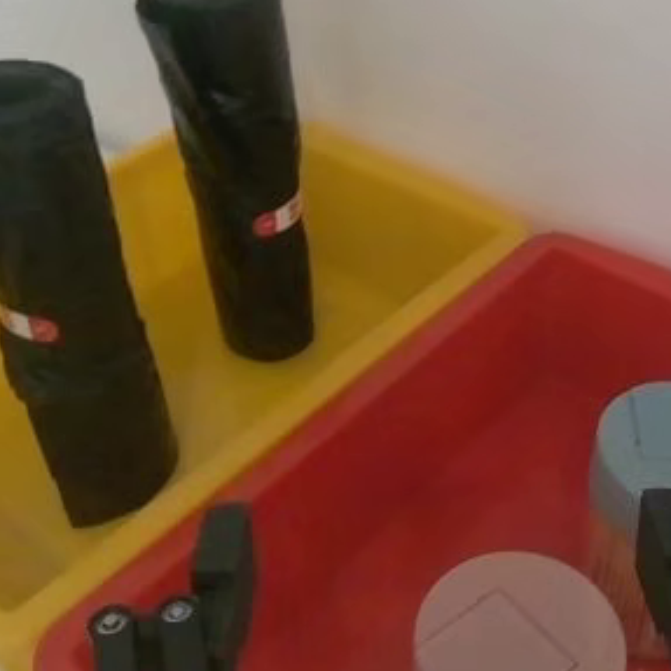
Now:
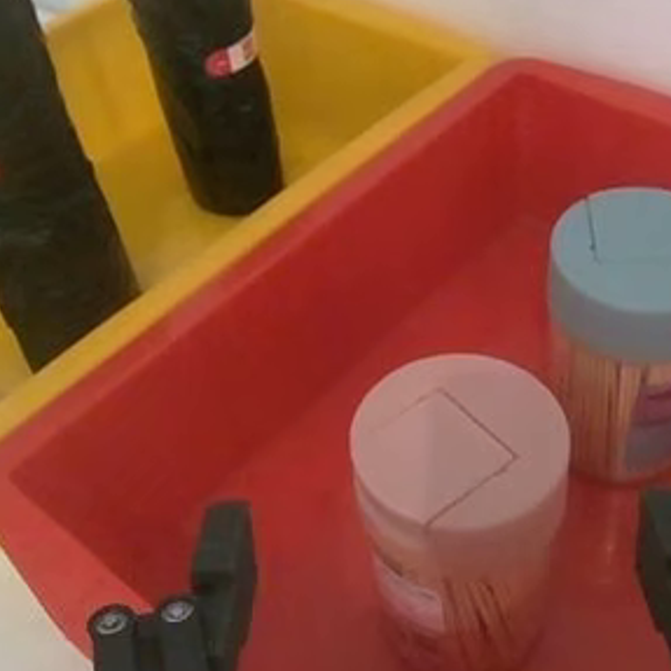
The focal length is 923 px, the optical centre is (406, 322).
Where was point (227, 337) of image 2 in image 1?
[277, 509]
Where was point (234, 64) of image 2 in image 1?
[280, 224]
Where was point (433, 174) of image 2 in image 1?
[471, 344]
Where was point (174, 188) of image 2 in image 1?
[206, 327]
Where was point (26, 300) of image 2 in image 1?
[72, 453]
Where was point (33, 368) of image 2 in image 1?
[74, 524]
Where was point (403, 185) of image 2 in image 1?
[444, 357]
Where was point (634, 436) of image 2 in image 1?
hidden
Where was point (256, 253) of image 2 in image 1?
[306, 426]
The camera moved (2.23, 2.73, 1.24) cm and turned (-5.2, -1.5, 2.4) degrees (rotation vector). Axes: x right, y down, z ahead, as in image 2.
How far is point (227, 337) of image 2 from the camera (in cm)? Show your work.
Match in image 1: (277, 509)
Lens distortion: small
With the camera's turn undone = (277, 509) rotated by (5.2, 1.5, -2.4) degrees = (309, 427)
Disparity in y = 427 - 337 = 90 px
Pixels from centre = 427 - 322 = 105 px
Depth = (focal length * move down - pixels from centre * move ahead) / disparity = (923 * 2.73 - 105 * 1.24) / 90 = (2519.79 - 130.2) / 90 = 2389.59 / 90 = 26.6 cm
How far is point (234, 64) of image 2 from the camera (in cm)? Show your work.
Match in image 1: (280, 224)
Lens distortion: small
With the camera's turn undone = (280, 224) rotated by (5.2, 1.5, -2.4) degrees = (297, 144)
Disparity in y = 144 - 64 = 80 px
Pixels from centre = 144 - 322 = -178 px
Depth = (focal length * move down - pixels from centre * move ahead) / disparity = (923 * 2.73 - (-178) * 1.24) / 80 = (2519.79 - (-220.72)) / 80 = 2740.51 / 80 = 34.3 cm
